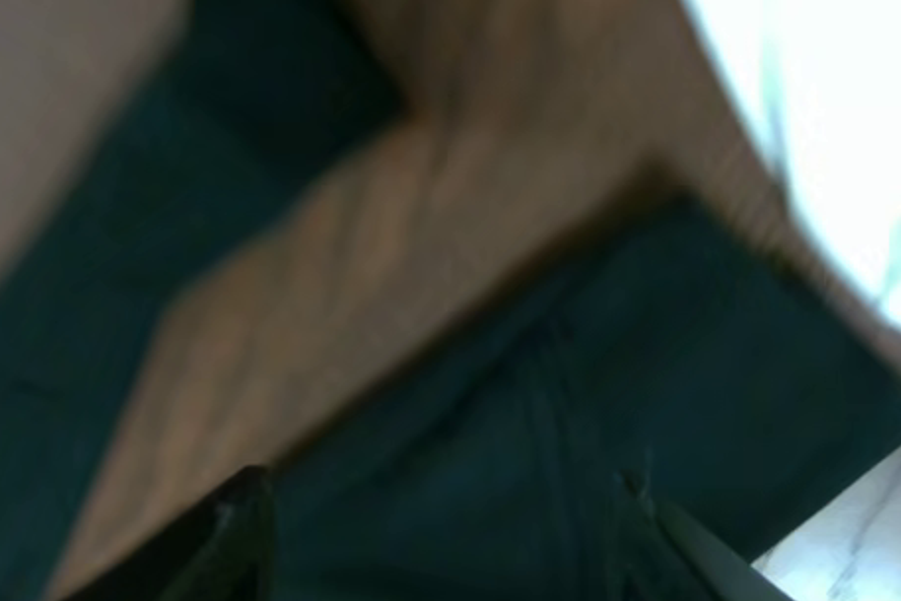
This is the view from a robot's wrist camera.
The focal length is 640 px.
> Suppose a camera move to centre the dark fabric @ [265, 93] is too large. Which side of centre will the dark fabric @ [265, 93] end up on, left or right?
right
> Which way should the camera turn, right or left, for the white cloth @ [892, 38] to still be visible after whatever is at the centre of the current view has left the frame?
right
